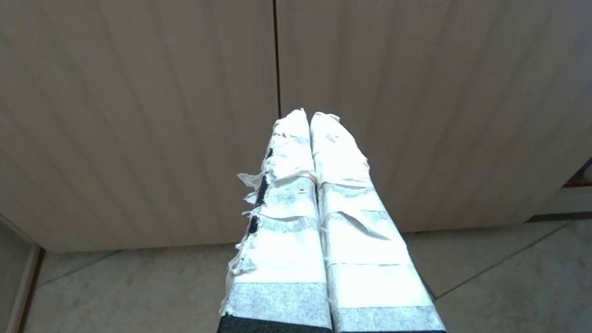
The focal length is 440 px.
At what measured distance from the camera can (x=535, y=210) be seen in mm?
764

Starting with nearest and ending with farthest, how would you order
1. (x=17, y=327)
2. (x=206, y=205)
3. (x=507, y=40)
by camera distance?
(x=507, y=40) → (x=206, y=205) → (x=17, y=327)

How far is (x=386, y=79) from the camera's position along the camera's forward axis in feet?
1.48

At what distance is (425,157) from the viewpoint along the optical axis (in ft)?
1.93

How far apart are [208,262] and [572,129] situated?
0.61 meters

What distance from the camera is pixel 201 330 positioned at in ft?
2.47

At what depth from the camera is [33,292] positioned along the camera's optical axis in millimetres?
781

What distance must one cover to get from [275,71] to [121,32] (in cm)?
14.3

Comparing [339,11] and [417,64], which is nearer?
[339,11]

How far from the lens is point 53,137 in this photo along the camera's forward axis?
19.05 inches

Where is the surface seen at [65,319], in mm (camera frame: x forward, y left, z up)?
(760, 407, -270)

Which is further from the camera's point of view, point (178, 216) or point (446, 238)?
point (446, 238)

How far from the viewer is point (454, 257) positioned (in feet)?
2.72

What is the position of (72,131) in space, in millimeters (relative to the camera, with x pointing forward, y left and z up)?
(477, 249, 39)

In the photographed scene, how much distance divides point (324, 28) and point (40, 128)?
32.9cm

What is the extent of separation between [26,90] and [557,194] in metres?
0.82

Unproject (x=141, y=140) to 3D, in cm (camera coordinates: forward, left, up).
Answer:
(50.1, 17.9, 3.0)

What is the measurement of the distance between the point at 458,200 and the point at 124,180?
1.648 ft

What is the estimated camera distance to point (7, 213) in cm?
63.6

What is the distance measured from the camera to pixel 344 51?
41.0 centimetres

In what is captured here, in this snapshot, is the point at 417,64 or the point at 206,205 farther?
the point at 206,205

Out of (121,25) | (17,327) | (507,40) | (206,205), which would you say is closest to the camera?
(121,25)

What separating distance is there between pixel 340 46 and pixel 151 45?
17.0 cm
